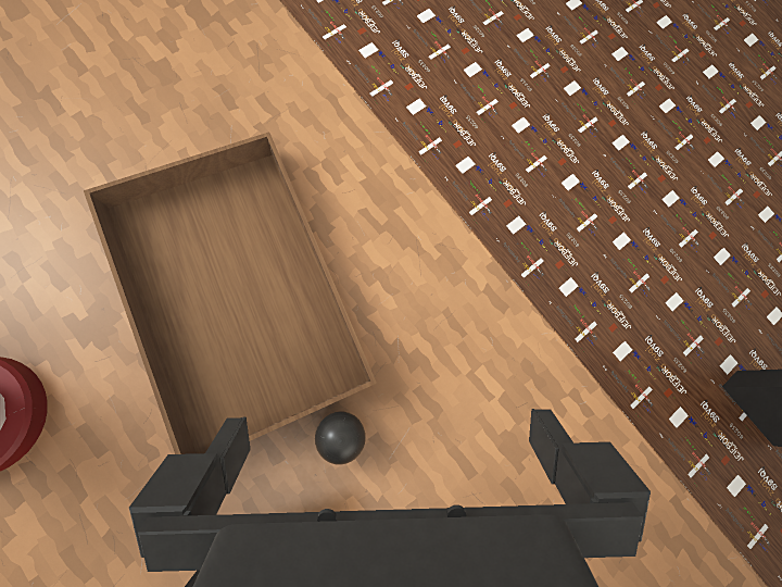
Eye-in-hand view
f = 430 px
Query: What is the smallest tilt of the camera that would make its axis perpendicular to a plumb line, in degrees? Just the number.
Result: 76
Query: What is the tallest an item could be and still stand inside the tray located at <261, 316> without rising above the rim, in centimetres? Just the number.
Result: 3.1
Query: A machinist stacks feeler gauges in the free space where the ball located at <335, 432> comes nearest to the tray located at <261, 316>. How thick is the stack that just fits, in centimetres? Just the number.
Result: 0.7
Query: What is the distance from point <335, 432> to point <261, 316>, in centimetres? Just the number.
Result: 11.7
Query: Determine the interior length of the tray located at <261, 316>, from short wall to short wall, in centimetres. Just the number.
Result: 22.4
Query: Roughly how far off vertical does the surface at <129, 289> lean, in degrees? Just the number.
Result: 0
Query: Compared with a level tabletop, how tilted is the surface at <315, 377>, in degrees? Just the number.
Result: 0
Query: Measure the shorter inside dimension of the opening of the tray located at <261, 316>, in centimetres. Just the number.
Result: 14.6
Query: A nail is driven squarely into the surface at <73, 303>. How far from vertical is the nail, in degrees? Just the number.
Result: 0
